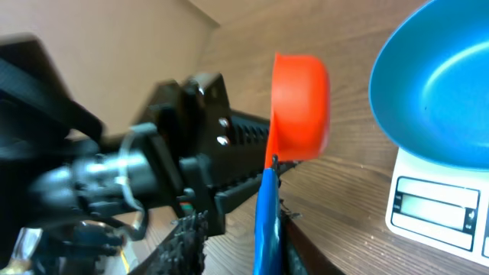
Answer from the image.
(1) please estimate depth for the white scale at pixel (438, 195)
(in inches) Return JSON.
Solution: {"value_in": 9.6}
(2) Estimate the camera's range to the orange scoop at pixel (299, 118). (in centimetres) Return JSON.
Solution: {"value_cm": 12.3}
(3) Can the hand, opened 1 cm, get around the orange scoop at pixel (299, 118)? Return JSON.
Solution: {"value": false}
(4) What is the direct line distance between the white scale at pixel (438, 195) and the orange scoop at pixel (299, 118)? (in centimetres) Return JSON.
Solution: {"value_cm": 21.7}
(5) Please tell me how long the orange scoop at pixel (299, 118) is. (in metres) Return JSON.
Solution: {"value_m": 0.057}
